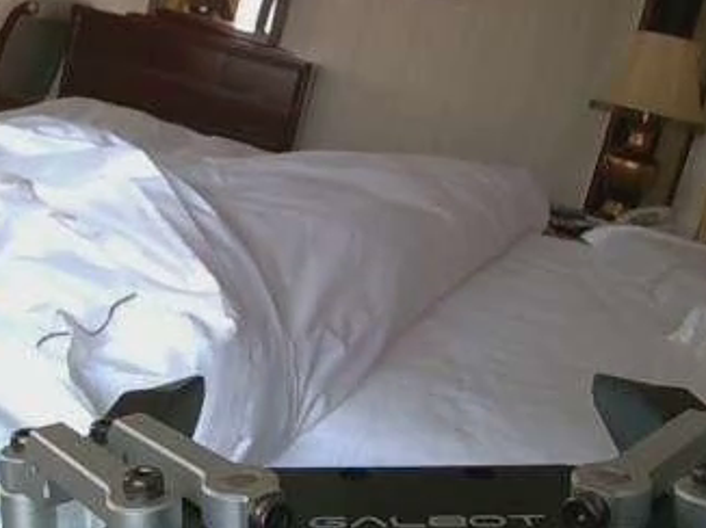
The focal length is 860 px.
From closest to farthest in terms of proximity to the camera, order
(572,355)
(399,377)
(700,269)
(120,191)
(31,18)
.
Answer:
(120,191)
(399,377)
(572,355)
(700,269)
(31,18)

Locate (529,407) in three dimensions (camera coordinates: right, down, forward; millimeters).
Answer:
(228, 184, 1115)

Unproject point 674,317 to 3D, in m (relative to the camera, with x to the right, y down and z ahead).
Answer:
(0.706, 0.114, 1.879)

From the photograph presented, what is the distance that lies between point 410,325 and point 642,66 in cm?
217.3

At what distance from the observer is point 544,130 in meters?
4.365

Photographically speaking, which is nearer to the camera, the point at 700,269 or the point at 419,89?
the point at 700,269

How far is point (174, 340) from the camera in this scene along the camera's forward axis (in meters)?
0.858

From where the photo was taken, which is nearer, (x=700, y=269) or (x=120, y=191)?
(x=120, y=191)

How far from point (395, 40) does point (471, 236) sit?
2869 mm

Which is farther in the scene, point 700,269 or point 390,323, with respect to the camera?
point 700,269

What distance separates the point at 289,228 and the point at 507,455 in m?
0.409

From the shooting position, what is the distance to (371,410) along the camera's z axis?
1009 millimetres

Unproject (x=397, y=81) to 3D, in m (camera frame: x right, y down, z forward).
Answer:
(0.230, -0.943, 4.329)

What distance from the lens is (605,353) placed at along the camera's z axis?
4.720 feet

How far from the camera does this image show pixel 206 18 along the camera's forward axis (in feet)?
13.956

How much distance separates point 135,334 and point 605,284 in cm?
141.3

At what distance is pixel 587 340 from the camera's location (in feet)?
4.931

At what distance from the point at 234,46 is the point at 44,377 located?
10.533ft

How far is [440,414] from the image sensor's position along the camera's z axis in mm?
1040

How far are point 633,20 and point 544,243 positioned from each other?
233.1cm

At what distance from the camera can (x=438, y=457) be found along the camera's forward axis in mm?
974

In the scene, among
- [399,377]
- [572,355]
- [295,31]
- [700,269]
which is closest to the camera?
[399,377]

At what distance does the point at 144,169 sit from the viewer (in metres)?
0.942
